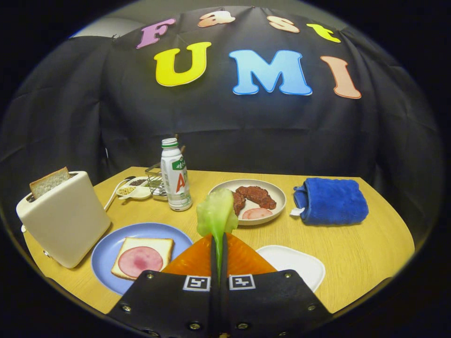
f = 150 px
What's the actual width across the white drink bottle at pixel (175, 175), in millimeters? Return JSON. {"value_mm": 65}
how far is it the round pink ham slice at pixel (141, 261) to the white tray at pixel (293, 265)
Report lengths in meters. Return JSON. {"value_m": 0.254}
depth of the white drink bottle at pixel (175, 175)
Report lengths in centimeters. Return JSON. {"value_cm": 36.5}
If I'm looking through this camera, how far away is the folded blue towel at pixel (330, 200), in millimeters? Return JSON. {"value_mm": 289}
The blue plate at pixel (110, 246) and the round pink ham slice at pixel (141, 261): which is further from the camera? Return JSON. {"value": "blue plate"}
